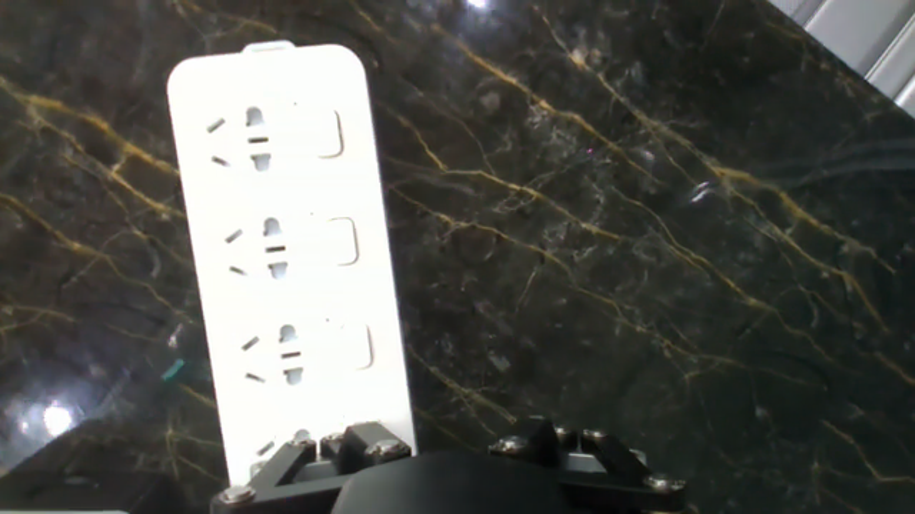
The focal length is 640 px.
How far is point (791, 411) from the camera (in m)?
0.307
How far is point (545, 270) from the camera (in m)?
0.290
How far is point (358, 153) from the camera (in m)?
0.249
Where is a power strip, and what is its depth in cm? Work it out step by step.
Pixel: (272, 109)
Opposite edges: (197, 272), (388, 241)
Size in the image = √((388 - 197)² + (272 - 241)²) = 193 px
True size ≈ 7.3 cm
Distance = focal length × true size / size in the image = 640 × 7.3 / 193 = 24.2 cm
